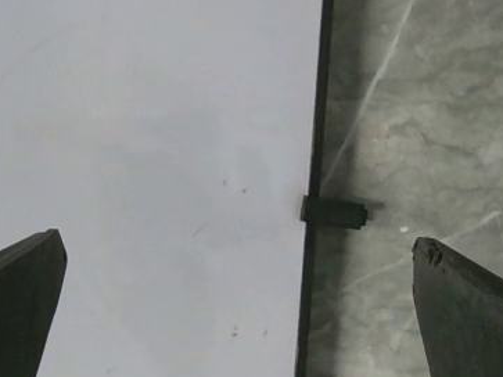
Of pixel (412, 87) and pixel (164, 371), pixel (412, 87) is lower.
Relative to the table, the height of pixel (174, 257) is 0.06 m.
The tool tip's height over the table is 0.18 m.
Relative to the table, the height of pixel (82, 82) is 0.09 m.
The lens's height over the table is 0.31 m.
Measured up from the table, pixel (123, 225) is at 0.08 m.
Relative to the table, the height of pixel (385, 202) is 0.00 m.
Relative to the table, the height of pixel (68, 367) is 0.09 m.
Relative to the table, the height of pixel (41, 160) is 0.10 m.
